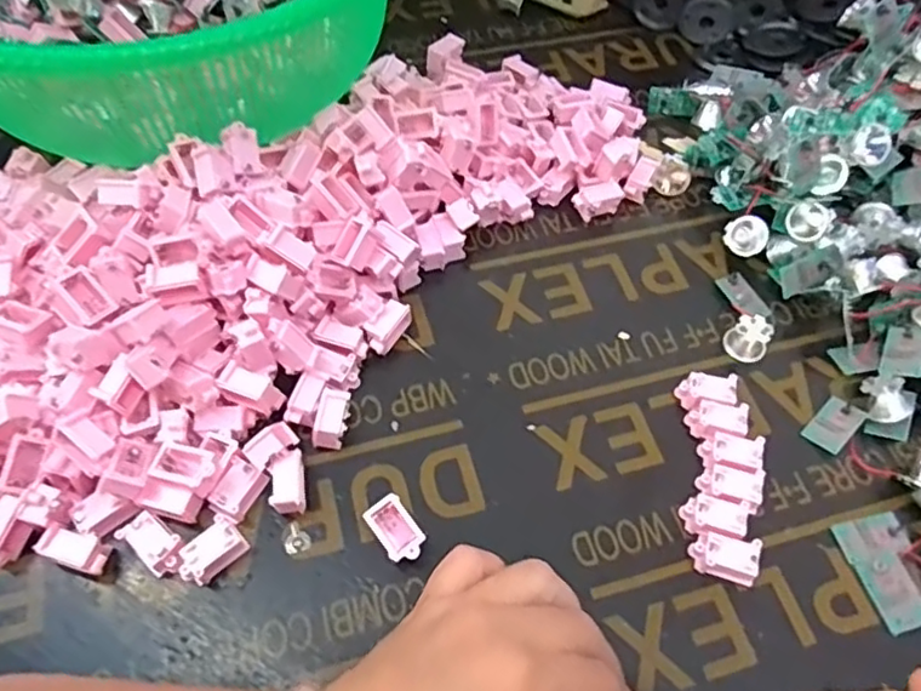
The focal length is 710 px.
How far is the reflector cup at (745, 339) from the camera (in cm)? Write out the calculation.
Endpoints: (722, 338), (772, 338)
True size: about 2.8 cm
Size in pixels = 772 - 722 = 50 px
Distance = focal length * true size / size in pixels = 710 * 2.8 / 50 = 39.8 cm
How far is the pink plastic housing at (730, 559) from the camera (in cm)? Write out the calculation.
Endpoints: (687, 552), (759, 563)
True size: about 3.4 cm
Size in pixels = sqrt((759 - 687)^2 + (563 - 552)^2) = 73 px
Distance = focal length * true size / size in pixels = 710 * 3.4 / 73 = 33.1 cm
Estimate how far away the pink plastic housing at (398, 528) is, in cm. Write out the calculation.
Endpoints: (376, 502), (416, 559)
True size: about 3.2 cm
Size in pixels = sqrt((416 - 376)^2 + (559 - 502)^2) = 70 px
Distance = focal length * true size / size in pixels = 710 * 3.2 / 70 = 32.5 cm
